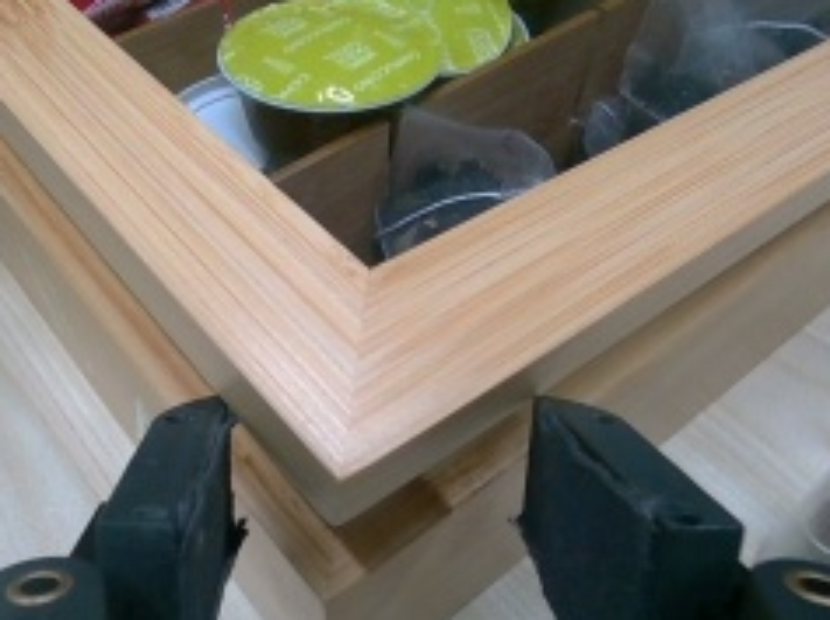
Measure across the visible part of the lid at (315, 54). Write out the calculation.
Physical span ≈ 5.1 cm
Endpoints: (218, 54), (439, 54)
Span in pixels = 439 − 218 = 221 px
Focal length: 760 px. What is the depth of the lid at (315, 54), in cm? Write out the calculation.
Depth = focal length × physical span / span in pixels = 760 × 5.1 / 221 = 17.5 cm
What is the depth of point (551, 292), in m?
0.100
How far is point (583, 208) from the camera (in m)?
0.114
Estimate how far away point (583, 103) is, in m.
0.213
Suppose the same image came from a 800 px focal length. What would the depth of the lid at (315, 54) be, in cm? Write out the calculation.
Depth = focal length × physical span / span in pixels = 800 × 5.1 / 221 = 18.5 cm
